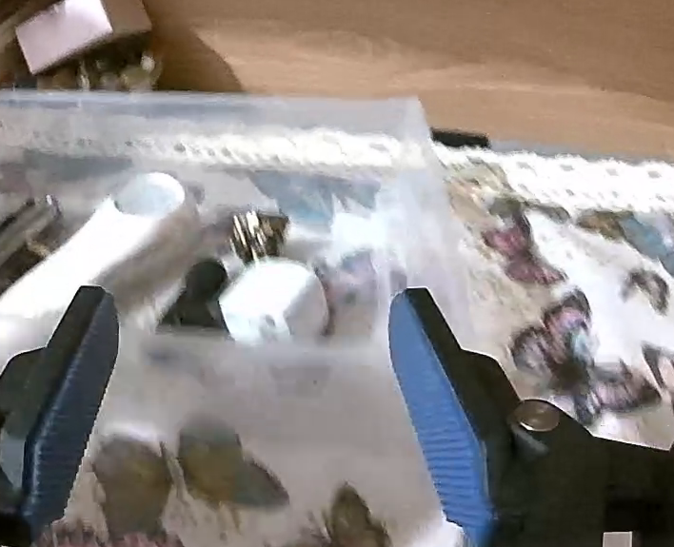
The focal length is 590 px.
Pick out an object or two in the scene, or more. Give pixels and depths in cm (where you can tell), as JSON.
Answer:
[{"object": "black small microphone", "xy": [204, 289], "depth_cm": 28.1}, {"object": "butterfly cloth", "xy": [646, 345], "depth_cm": 28.0}, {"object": "white block", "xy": [275, 304], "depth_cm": 24.5}, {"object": "clear plastic box", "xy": [417, 184]}]

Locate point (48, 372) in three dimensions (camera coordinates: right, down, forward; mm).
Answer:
(-46, 18, 87)

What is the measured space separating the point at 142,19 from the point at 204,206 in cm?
15.8

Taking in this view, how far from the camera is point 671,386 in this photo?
0.865 feet

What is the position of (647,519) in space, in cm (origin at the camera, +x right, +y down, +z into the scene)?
(4.5, 3.7, 7.0)

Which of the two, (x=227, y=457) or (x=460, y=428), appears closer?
(x=460, y=428)

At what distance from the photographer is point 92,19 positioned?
323 mm

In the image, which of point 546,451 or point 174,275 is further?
point 174,275

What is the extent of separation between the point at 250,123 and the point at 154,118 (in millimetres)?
54

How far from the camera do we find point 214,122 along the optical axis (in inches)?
12.15

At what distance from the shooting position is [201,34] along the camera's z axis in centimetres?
40.0

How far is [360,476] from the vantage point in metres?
0.23

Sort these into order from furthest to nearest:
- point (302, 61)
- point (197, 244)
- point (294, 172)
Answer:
point (302, 61) → point (294, 172) → point (197, 244)

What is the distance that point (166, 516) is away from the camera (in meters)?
0.21

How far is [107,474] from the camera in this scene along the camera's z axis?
0.22 meters

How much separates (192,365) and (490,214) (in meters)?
0.22

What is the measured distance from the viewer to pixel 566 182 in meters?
0.36

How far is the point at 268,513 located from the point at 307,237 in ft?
0.53
